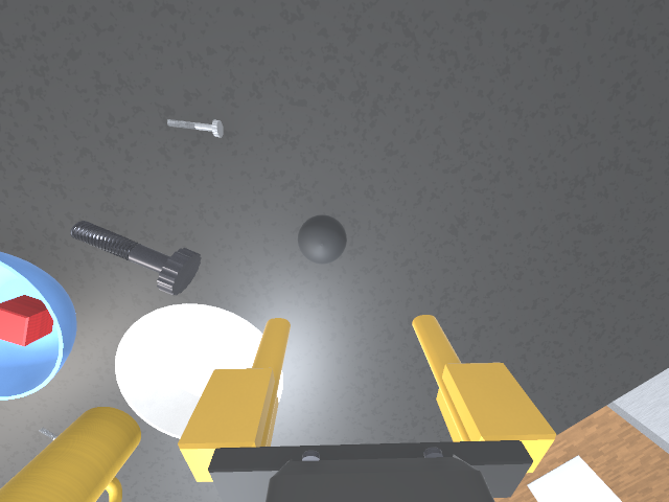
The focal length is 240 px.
The bolt at [197, 126] is positioned to the gripper's left.
Measured sideways from the fingers, the position of the ball at [322, 238] is 0.7 in left.
The plate at [180, 360] lies to the gripper's left.
Getting the TCP in line with the bolt at [143, 255] takes 6.2 in left and 0.4 in up.
Relative to where the gripper currently aims, the bolt at [48, 433] lies 12.3 in left and 7.5 in down.
The side of the gripper that the block at [24, 320] is on is the left.
